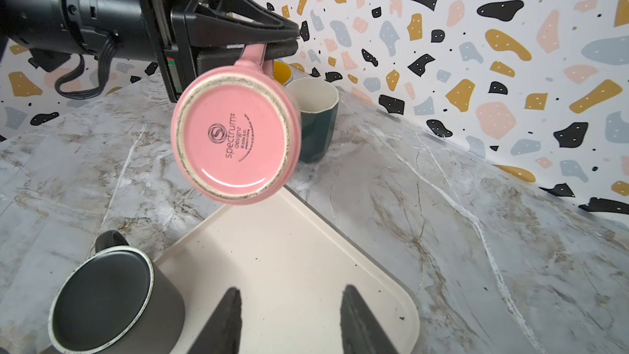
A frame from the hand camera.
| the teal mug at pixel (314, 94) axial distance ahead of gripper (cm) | 35 |
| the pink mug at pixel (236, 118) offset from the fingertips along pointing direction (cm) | 10 |
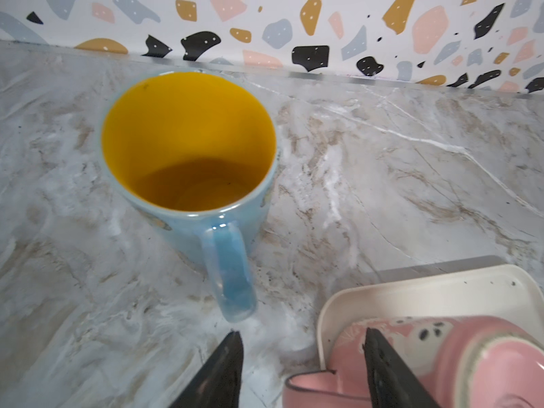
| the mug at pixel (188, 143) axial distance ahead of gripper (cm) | 11 |
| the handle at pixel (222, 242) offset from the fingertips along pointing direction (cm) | 3 |
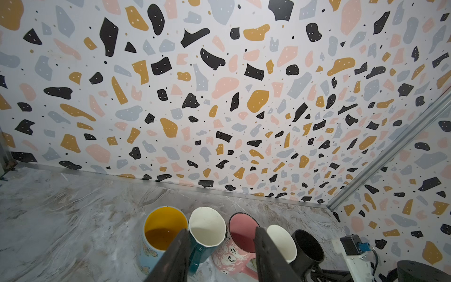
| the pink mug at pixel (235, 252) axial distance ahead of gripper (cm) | 14 |
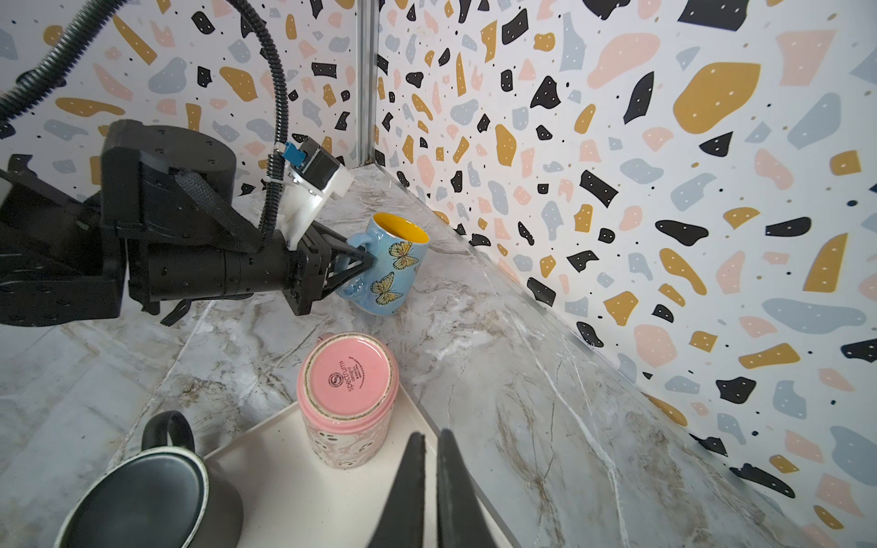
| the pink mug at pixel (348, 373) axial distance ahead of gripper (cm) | 14 |
